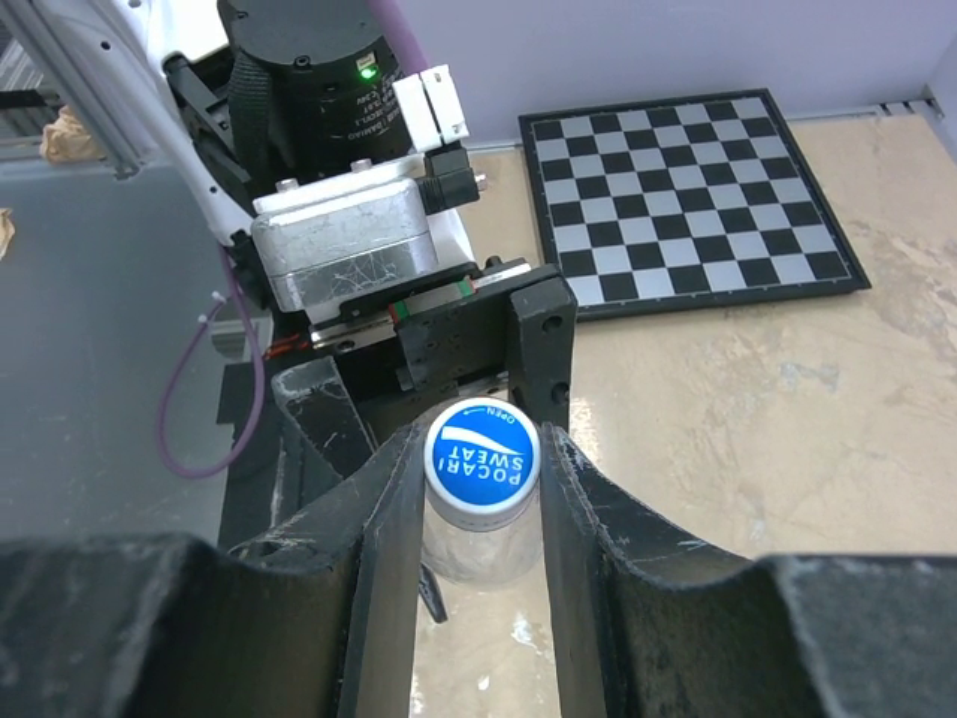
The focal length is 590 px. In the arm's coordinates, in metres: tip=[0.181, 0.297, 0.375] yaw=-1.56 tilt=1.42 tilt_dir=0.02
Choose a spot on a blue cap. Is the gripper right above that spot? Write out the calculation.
Blue cap: at (479, 462)
Going straight down, the gripper lands at: (484, 438)
Error right in the image ~ -0.001 m
Error up in the image ~ -0.009 m
Image right, in the arm's axes = (cos(yaw), sin(yaw)) = (cos(-1.56), sin(-1.56)) = (0.011, -1.000)
Image up, in the arm's axes = (-sin(yaw), cos(yaw)) = (1.000, 0.011)
Move = error right * image right + error up * image up = -0.001 * (0.011, -1.000) + (-0.009) * (1.000, 0.011) = (-0.009, 0.001) m
Goal = tip + move = (0.181, 0.297) + (-0.009, 0.001) = (0.172, 0.298) m
Length of the move = sqrt((-0.009)**2 + 0.001**2) = 0.009 m
Lined up (within 0.02 m)? 0.009 < 0.02, so yes
